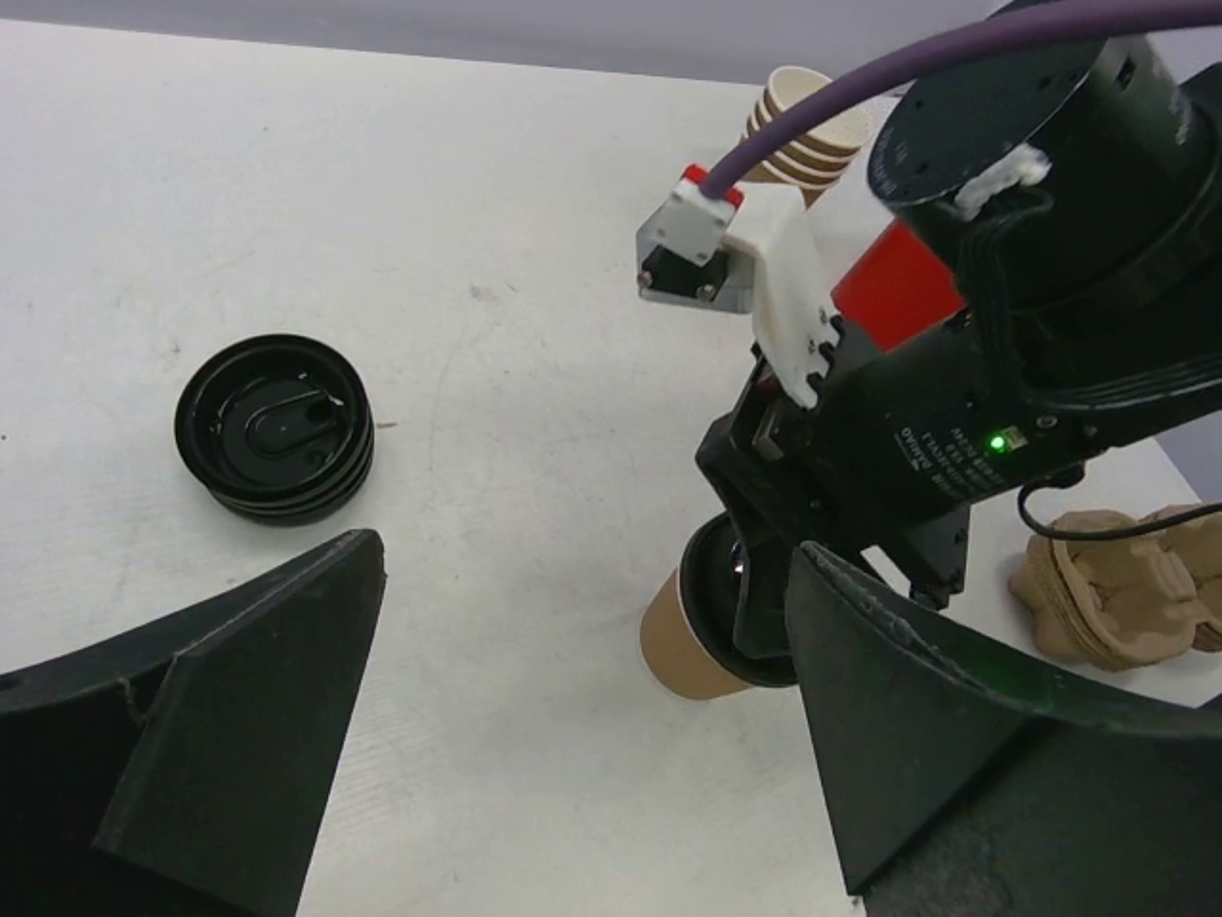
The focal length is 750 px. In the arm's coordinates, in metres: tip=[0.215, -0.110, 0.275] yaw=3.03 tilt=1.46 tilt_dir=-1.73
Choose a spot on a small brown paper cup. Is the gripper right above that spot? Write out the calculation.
Small brown paper cup: at (686, 644)
Going straight down, the gripper lands at: (412, 779)
Error right in the image ≈ 0.114 m
Error up in the image ≈ 0.059 m
Image right, in the arm's axes = (cos(yaw), sin(yaw)) = (cos(3.03), sin(3.03)) = (-0.994, 0.111)
Image up, in the arm's axes = (-sin(yaw), cos(yaw)) = (-0.111, -0.994)
Move = error right × image right + error up × image up = 0.114 × (-0.994, 0.111) + 0.059 × (-0.111, -0.994) = (-0.120, -0.046) m
Target = tip + move = (0.215, -0.110) + (-0.120, -0.046) = (0.095, -0.156) m
Distance to move = √((-0.120)² + (-0.046)²) = 0.129 m
Lined up (within 0.02 m)? 0.129 ≥ 0.02, so no
